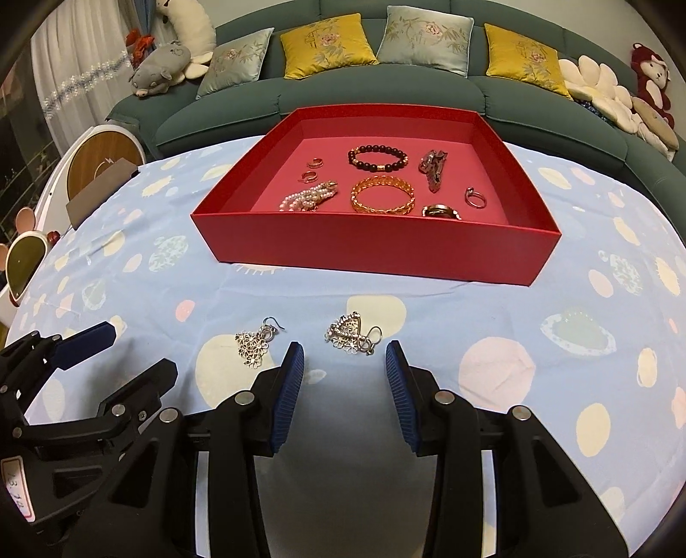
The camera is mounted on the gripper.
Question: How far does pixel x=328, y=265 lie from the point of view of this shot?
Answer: 6.8in

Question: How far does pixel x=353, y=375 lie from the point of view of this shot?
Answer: 5.2in

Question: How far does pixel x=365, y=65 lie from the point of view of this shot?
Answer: 33.8in

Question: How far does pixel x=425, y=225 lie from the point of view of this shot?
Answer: 5.2in

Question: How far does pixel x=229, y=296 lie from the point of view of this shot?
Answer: 6.8in

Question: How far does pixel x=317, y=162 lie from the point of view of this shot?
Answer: 11.1in

